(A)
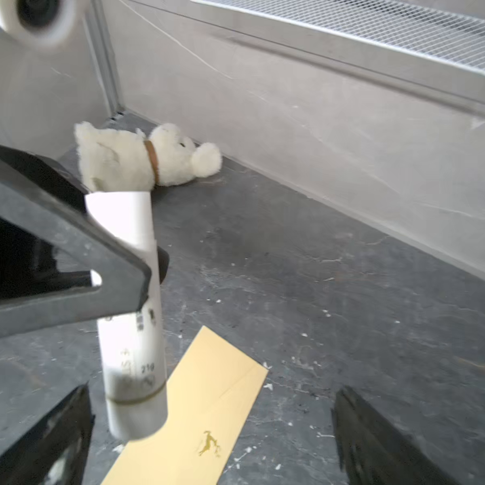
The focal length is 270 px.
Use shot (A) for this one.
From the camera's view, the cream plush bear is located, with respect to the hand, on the left.
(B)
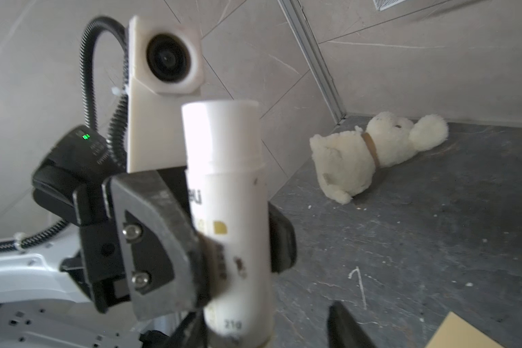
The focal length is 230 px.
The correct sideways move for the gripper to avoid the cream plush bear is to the left.
